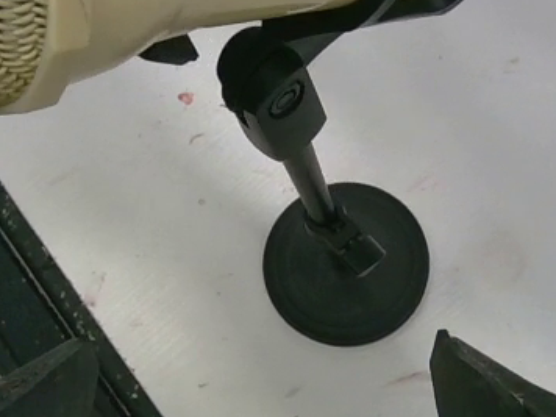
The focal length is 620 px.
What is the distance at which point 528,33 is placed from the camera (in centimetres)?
45.7

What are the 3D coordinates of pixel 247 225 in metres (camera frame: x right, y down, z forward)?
(-0.022, 0.013, 0.454)

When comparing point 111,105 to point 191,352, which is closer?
point 191,352

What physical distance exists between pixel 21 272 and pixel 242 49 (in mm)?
375

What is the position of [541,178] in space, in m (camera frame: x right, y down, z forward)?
(0.183, -0.020, 0.426)

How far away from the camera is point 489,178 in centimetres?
43.2

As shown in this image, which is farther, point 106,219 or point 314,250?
point 106,219

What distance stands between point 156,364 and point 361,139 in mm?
222

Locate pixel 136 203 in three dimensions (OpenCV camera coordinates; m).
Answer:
(-0.108, -0.003, 0.475)

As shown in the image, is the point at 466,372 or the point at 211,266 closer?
the point at 466,372

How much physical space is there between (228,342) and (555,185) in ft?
0.831

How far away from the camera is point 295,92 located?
173mm

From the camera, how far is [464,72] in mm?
457

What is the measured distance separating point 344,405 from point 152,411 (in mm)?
139

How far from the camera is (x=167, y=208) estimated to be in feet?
1.540

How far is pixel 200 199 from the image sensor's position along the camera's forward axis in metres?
0.467

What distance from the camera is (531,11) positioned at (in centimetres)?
46.1

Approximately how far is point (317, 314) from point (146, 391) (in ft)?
0.454

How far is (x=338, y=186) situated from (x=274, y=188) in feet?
0.163

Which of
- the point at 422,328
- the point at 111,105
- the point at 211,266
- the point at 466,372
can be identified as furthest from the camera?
the point at 111,105

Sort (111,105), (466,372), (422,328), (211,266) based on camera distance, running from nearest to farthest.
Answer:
(466,372), (422,328), (211,266), (111,105)

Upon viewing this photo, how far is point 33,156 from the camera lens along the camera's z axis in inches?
19.78

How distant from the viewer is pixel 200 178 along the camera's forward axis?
471mm
